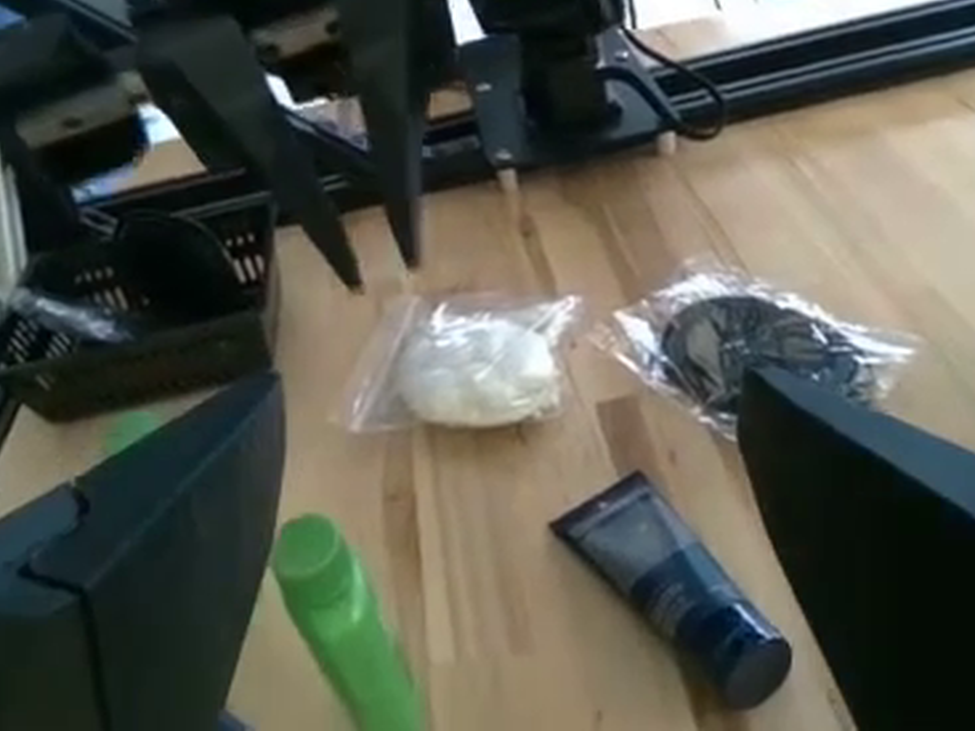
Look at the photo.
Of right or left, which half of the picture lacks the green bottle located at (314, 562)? right
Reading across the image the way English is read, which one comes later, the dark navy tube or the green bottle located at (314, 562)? the dark navy tube
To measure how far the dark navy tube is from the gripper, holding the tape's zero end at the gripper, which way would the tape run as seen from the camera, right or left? right
